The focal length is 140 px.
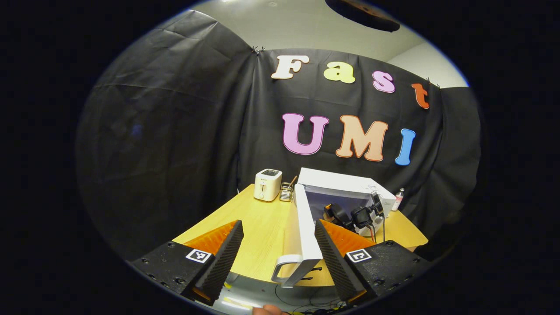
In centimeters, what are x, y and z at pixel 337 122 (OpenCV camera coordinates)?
(40.2, -29.5, 87.4)

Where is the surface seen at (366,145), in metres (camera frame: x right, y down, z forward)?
(0.597, -0.120, 0.821)

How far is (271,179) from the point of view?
757mm

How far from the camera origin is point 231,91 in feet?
2.630

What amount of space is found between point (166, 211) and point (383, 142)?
139.7 cm

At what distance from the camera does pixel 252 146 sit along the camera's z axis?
1034 mm

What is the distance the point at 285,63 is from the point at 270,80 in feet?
0.741

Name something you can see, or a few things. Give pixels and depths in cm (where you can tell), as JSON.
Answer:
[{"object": "small utensil holder", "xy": [287, 191], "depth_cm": 85.3}, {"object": "white microwave", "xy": [345, 186], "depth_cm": 50.5}, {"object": "wooden table", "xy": [250, 222], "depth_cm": 55.8}, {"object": "white toaster", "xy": [267, 184], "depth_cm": 75.9}, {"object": "small bottle", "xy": [398, 199]}]

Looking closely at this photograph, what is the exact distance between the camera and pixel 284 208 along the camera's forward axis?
0.738m

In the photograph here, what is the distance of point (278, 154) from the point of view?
1.032m

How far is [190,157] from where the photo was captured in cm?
62.4

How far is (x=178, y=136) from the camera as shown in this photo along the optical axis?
20.76 inches

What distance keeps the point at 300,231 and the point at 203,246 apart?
0.193 meters

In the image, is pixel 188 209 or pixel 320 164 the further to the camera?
pixel 320 164

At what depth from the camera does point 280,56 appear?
0.878m

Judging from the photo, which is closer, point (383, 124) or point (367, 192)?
point (367, 192)

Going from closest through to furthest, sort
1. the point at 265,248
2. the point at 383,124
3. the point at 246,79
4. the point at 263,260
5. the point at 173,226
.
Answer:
the point at 263,260 < the point at 265,248 < the point at 173,226 < the point at 383,124 < the point at 246,79

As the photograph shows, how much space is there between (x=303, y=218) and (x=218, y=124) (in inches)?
30.15
